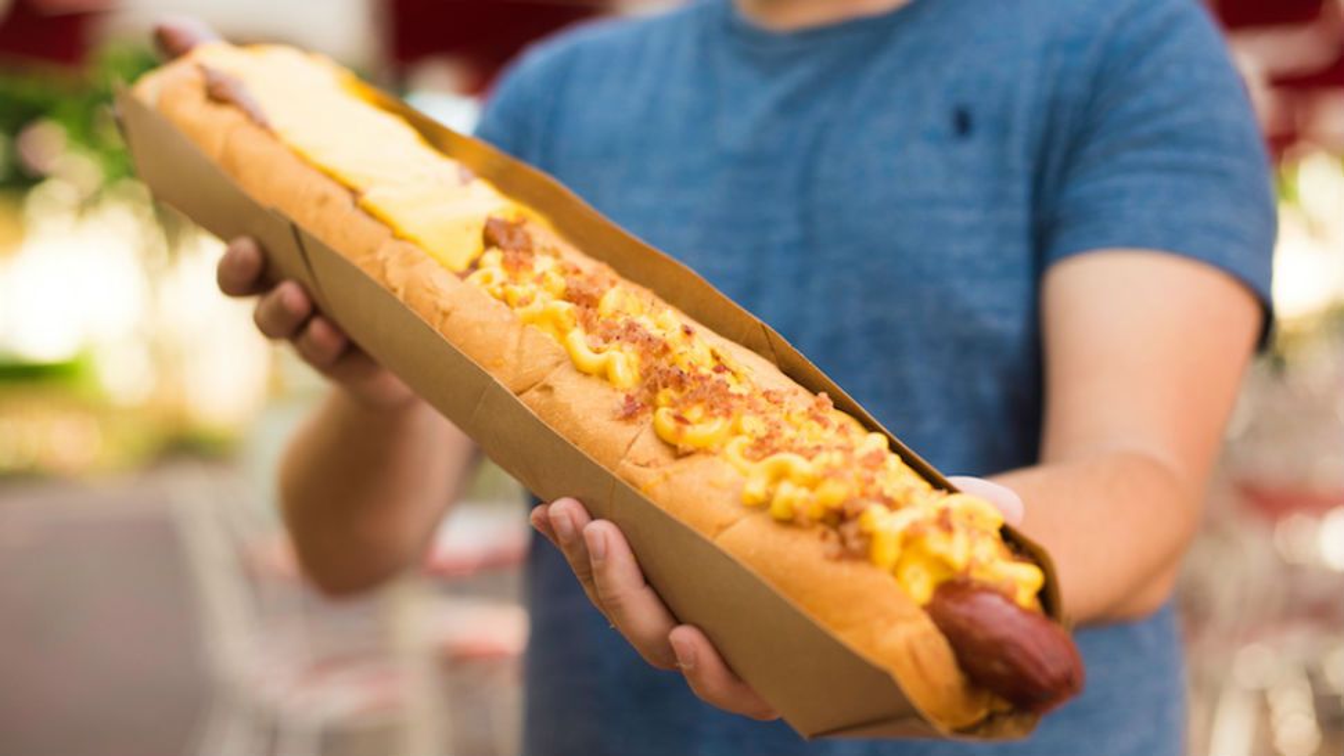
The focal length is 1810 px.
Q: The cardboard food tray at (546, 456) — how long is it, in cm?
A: 44.8cm or so.
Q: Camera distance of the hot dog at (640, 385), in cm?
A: I'd say 73.9cm.
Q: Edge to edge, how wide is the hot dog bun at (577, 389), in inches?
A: Close to 2.7in.
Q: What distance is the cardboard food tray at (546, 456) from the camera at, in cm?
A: It's 70.8cm away.
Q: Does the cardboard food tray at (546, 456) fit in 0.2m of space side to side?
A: yes
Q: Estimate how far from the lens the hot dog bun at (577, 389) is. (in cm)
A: 74.8cm from the camera.
